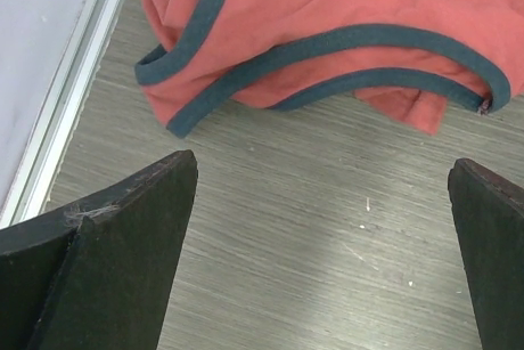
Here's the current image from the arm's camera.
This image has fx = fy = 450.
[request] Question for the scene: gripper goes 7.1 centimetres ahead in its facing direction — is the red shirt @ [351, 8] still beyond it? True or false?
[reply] true
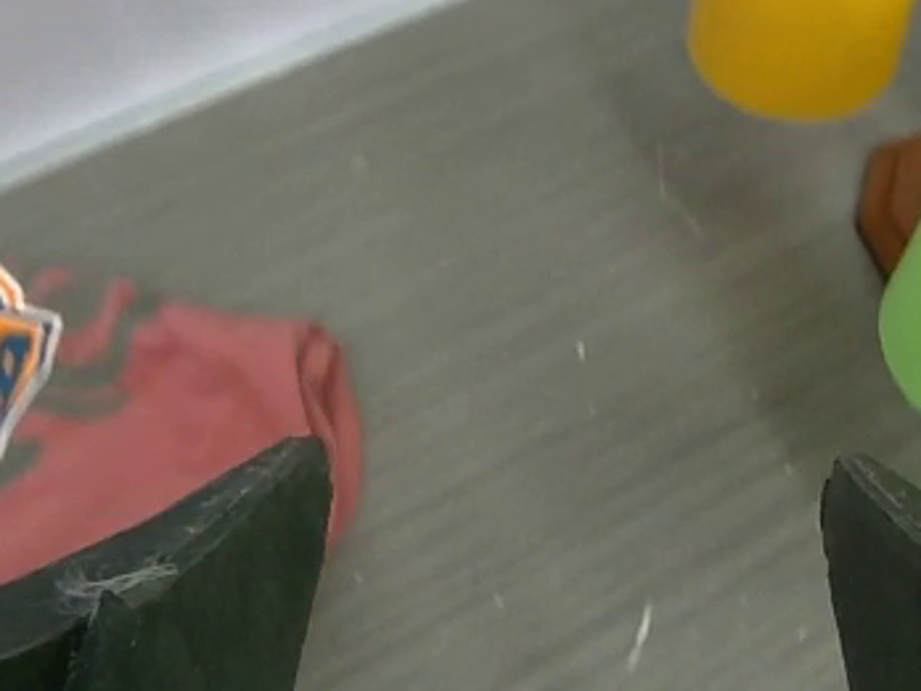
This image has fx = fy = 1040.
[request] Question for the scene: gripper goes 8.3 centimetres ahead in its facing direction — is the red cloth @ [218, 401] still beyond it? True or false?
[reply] true
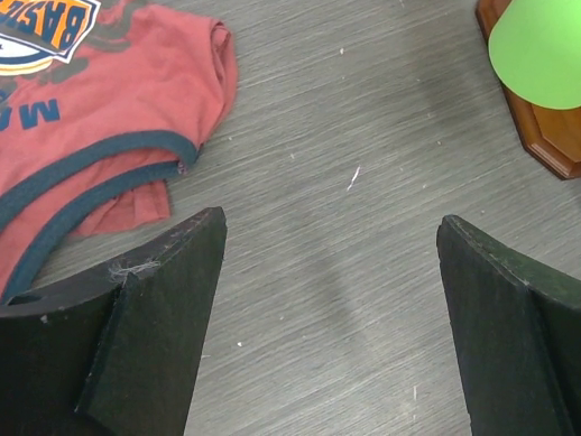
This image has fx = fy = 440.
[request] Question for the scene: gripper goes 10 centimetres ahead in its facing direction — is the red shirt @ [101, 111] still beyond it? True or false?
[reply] true
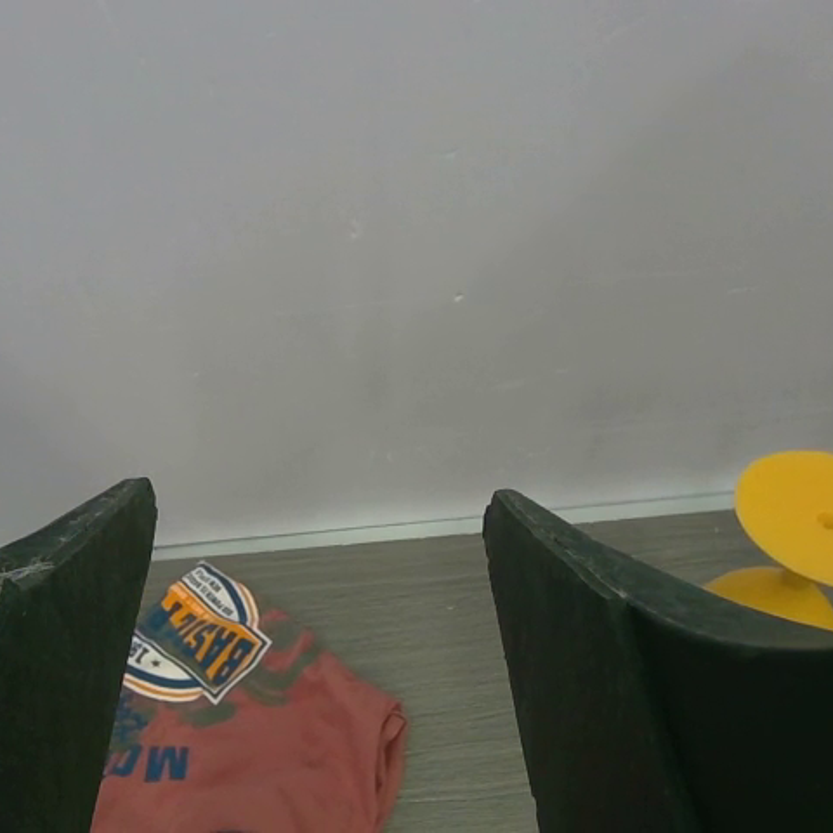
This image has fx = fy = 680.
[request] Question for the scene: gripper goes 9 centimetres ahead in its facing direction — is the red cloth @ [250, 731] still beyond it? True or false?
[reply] false
